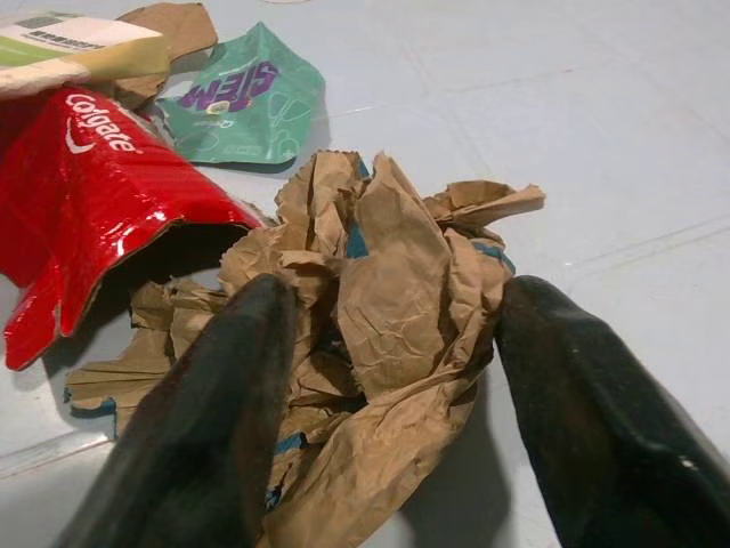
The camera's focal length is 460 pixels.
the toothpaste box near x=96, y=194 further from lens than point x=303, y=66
no

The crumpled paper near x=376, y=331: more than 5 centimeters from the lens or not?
yes

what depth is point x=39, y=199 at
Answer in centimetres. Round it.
13 centimeters

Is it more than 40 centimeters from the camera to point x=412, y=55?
no

